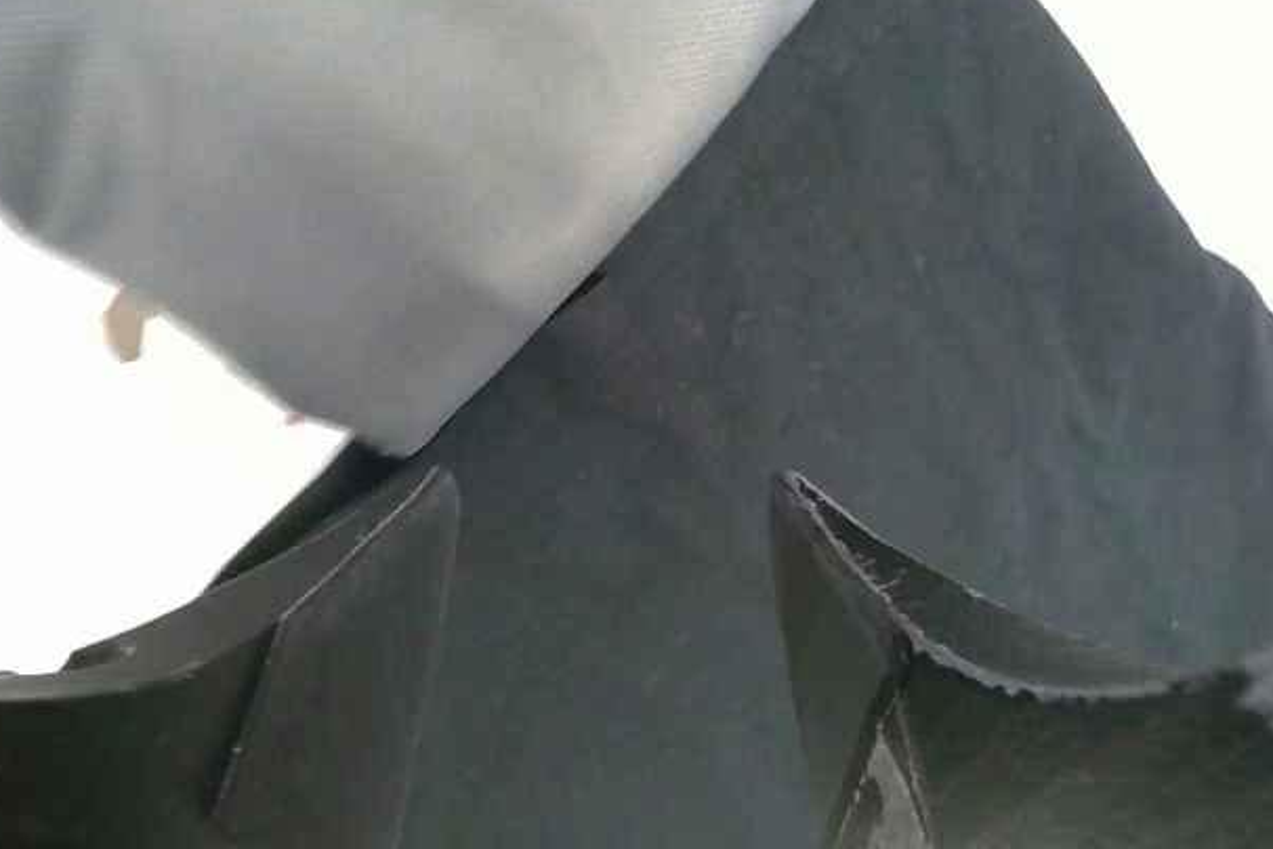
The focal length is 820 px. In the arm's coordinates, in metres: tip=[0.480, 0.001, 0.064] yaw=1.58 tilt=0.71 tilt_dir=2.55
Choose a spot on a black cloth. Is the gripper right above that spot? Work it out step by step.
Black cloth: pixel (923, 291)
Where the gripper would land: (521, 402)
Offset right in the picture ~ 0.123 m
Offset up in the picture ~ 0.017 m
Picture right, in the arm's axes = (cos(yaw), sin(yaw)) = (cos(1.58), sin(1.58)) = (-0.009, 1.000)
Picture up, in the arm's axes = (-sin(yaw), cos(yaw)) = (-1.000, -0.009)
Move = offset right * picture right + offset up * picture up = 0.123 * (-0.009, 1.000) + 0.017 * (-1.000, -0.009) = (-0.018, 0.123) m
New position = tip + move = (0.480, 0.001) + (-0.018, 0.123) = (0.462, 0.124) m
Distance to move = sqrt((-0.018)**2 + 0.123**2) = 0.124 m
Lined up (within 0.02 m)? 0.124 >= 0.02, so no
